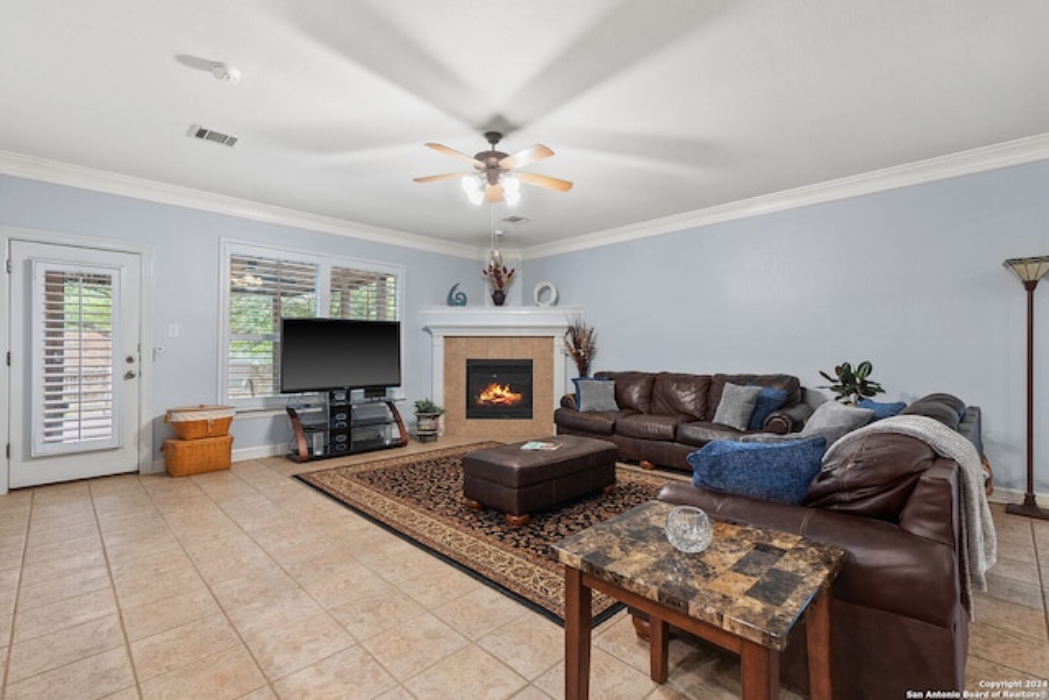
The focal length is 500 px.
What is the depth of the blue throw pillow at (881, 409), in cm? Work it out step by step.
Edge pixels: (857, 405), (905, 409)
True span ~ 32.7 cm
Apparent span = sqrt((905 - 857)**2 + (409 - 405)**2) = 48 px
Depth = focal length * true span / apparent span = 500 * 32.7 / 48 = 340.6 cm
